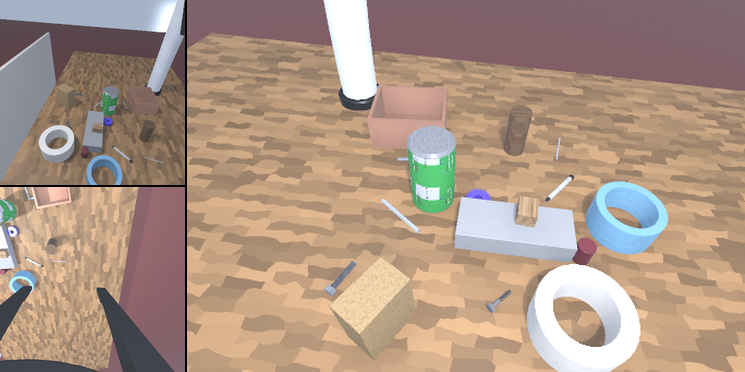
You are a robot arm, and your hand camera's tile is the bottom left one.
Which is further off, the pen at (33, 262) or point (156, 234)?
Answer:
point (156, 234)
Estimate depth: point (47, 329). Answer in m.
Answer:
0.739
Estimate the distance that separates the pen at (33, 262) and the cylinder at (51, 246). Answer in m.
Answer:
0.150
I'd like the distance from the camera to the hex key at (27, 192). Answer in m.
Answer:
0.350
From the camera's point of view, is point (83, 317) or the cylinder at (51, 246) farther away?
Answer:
point (83, 317)
